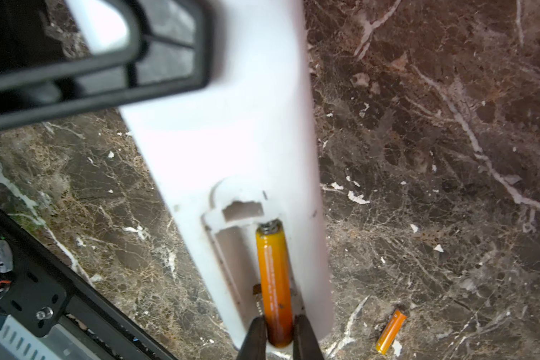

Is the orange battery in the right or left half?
Right
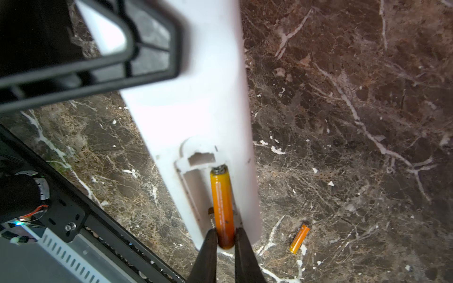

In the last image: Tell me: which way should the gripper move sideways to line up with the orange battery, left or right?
Right
